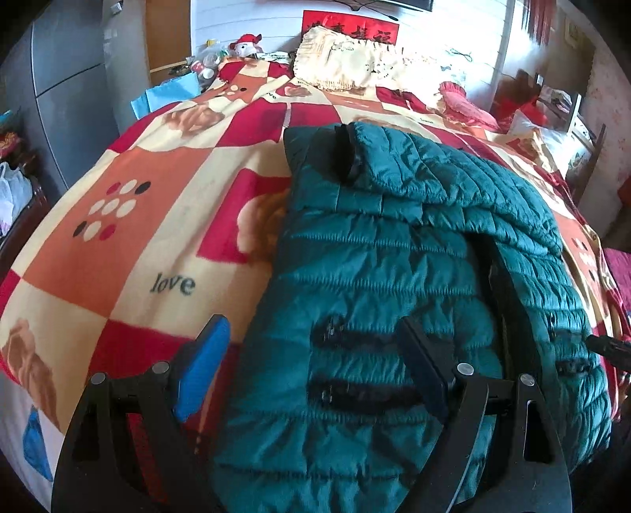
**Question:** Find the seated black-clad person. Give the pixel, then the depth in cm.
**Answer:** I don't see the seated black-clad person anywhere in the frame.

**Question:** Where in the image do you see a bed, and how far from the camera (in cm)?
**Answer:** (130, 221), 25.8 cm

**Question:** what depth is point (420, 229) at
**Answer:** Depth: 23.4 cm.

